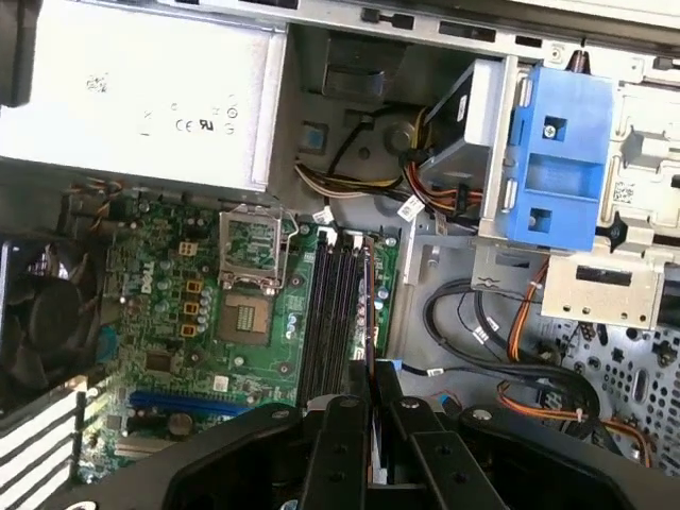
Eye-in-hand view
To place the blue drive bracket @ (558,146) at the green motherboard @ (189,337), the robot would have to move it horizontally to the left in the image.
The way the blue drive bracket must go, vertically in the frame, to land at the green motherboard @ (189,337) is down.
toward the blue drive bracket, the camera-relative depth direction for the green motherboard @ (189,337): closer
